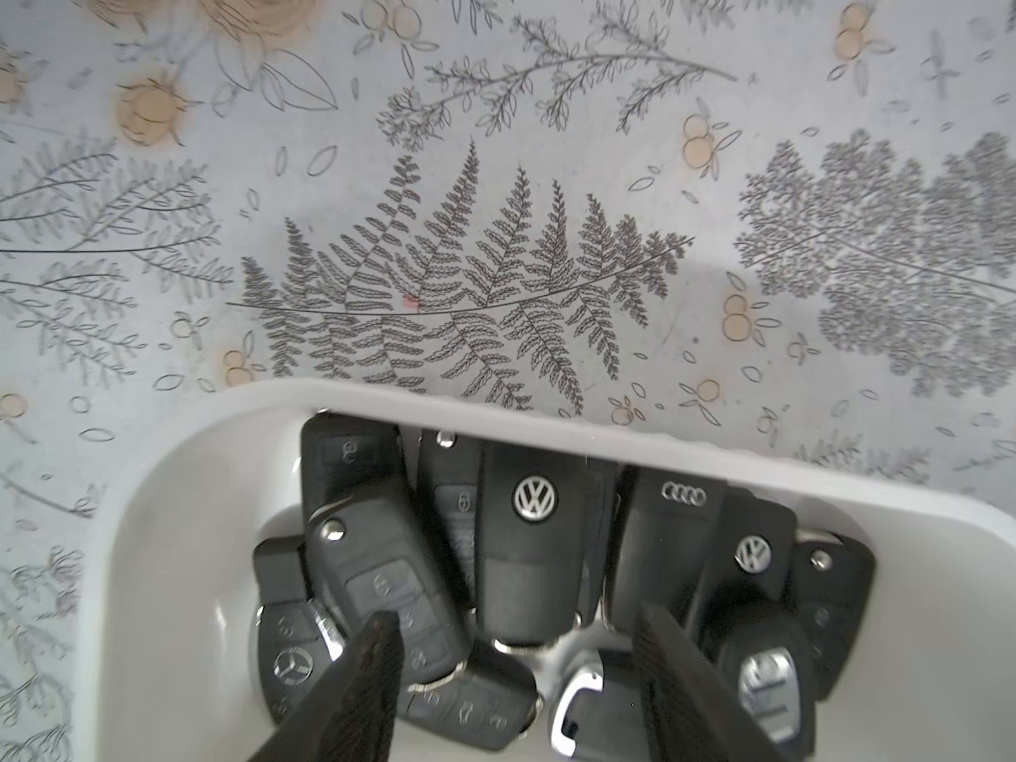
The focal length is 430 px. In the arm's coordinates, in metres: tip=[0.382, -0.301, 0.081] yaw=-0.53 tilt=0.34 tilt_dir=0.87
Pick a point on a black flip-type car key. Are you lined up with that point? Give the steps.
Black flip-type car key: pixel (831, 562)
Going straight down, the gripper lands at: (503, 543)
Gap right in the picture ≈ 0.118 m
Gap up in the picture ≈ -0.018 m
Picture right, in the arm's axes = (cos(yaw), sin(yaw)) = (cos(-0.53), sin(-0.53)) = (0.863, -0.506)
Picture up, in the arm's axes = (-sin(yaw), cos(yaw)) = (0.506, 0.863)
Move = gap right · picture right + gap up · picture up = 0.118 · (0.863, -0.506) + (-0.018) · (0.506, 0.863) = (0.093, -0.075) m
Goal = tip + move = (0.382, -0.301) + (0.093, -0.075) = (0.475, -0.376) m
Distance to move = √(0.093² + (-0.075)²) = 0.119 m
Lined up (within 0.02 m)? 0.119 ≥ 0.02, so no
